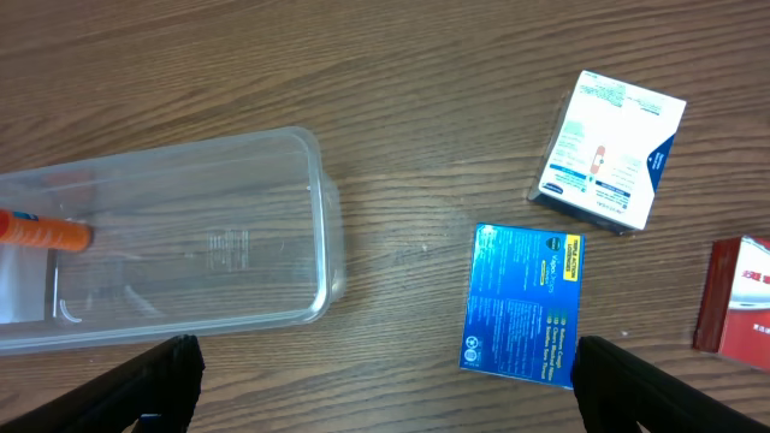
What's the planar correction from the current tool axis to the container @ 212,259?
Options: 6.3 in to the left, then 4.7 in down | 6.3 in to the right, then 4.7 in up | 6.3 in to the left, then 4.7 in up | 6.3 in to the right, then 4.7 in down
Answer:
6.3 in to the left, then 4.7 in down
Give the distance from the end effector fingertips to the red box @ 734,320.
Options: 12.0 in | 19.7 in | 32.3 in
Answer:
12.0 in
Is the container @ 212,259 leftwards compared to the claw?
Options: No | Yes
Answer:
Yes
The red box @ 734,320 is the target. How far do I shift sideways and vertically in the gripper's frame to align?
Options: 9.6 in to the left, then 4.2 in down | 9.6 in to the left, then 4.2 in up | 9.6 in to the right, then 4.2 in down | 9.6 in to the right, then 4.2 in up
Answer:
9.6 in to the right, then 4.2 in down
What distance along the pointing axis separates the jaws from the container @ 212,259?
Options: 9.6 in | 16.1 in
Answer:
9.6 in
